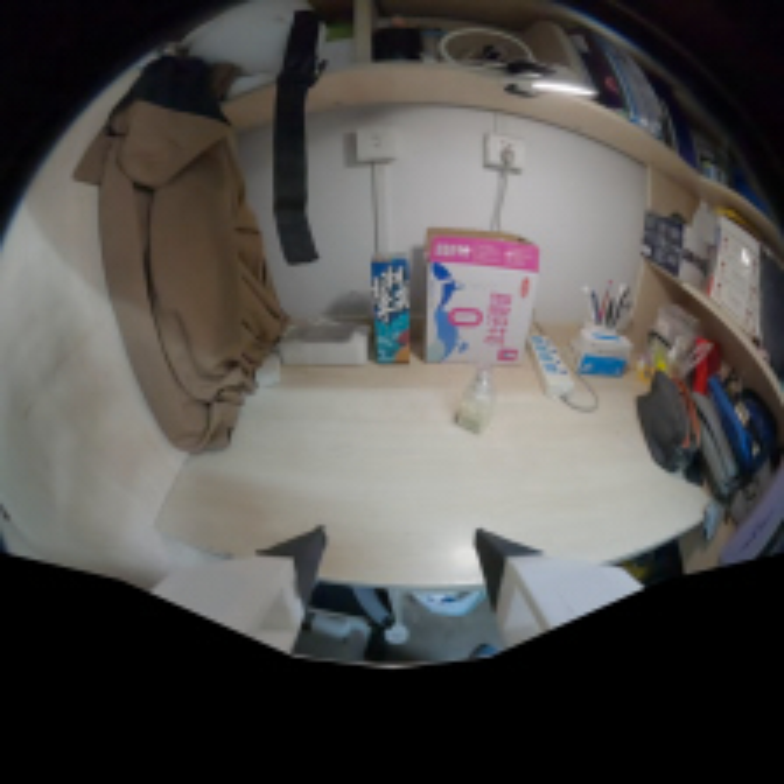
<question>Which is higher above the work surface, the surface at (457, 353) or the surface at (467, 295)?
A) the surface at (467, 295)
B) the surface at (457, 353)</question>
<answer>A)</answer>
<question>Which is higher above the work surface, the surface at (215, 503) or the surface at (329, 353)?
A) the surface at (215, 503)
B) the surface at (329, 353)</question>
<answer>B)</answer>
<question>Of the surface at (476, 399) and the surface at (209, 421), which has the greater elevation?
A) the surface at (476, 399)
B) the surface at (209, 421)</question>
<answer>A)</answer>
